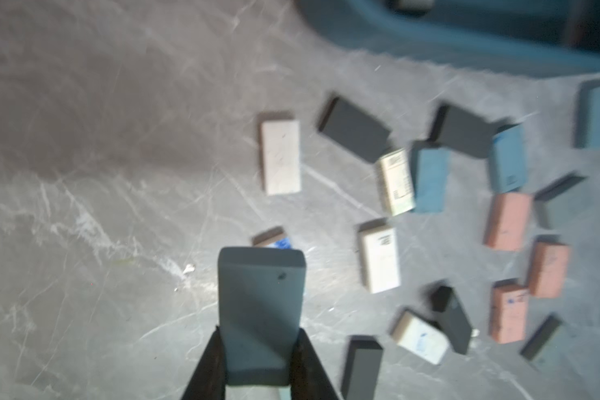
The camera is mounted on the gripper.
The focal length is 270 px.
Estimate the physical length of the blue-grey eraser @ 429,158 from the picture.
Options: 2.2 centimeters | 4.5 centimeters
4.5 centimeters
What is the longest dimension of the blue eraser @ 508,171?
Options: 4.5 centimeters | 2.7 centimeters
4.5 centimeters
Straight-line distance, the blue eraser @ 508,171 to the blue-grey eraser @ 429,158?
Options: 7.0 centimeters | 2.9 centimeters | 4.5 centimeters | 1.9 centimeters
7.0 centimeters
